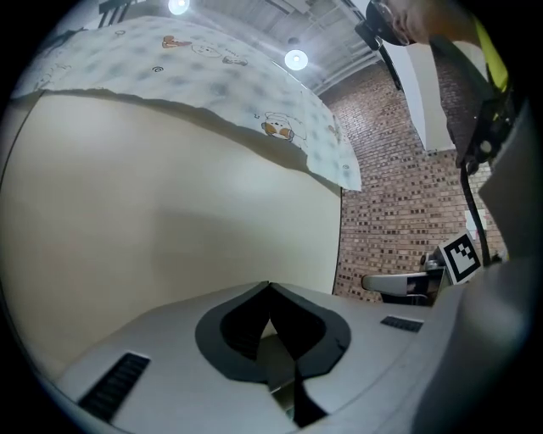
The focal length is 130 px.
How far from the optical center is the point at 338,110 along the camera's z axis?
219.6 cm

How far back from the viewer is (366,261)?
1.454 metres

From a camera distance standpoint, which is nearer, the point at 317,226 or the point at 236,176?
the point at 236,176

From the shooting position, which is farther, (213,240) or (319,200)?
(319,200)

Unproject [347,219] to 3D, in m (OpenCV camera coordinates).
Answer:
(1.162, 0.043, 1.810)

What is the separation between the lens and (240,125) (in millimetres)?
180

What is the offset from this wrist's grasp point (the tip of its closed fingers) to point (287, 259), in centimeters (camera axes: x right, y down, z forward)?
(2.3, 3.4, 14.3)

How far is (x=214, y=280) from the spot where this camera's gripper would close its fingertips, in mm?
119

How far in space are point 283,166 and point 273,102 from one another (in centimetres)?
15.7

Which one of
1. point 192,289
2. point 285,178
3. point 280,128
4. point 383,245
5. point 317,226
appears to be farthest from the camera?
point 383,245

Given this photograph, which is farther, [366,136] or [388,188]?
[366,136]

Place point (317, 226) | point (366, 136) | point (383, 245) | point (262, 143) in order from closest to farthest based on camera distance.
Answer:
point (262, 143)
point (317, 226)
point (383, 245)
point (366, 136)

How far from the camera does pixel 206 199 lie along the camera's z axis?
0.173 metres

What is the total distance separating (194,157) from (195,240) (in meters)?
0.122

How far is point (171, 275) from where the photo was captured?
13.7 cm

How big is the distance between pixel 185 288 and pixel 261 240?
0.464 ft

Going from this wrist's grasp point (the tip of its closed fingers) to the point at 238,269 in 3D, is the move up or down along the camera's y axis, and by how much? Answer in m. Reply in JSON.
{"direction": "down", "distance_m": 0.032}

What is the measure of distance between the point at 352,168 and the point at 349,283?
1.827 metres

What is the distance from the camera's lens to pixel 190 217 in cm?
15.9

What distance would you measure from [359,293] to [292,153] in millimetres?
2019

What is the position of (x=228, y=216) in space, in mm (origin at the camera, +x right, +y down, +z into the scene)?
(-67, -1, 191)

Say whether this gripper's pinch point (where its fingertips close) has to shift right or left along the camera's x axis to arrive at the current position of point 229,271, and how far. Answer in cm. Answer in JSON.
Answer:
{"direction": "left", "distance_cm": 7.4}

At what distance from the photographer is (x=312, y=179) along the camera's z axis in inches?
12.50

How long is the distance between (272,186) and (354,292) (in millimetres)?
2018

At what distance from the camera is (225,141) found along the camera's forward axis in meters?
0.191

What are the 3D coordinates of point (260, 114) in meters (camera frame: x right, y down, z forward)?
(-0.021, -0.196, 0.206)

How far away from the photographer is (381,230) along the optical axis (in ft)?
4.510
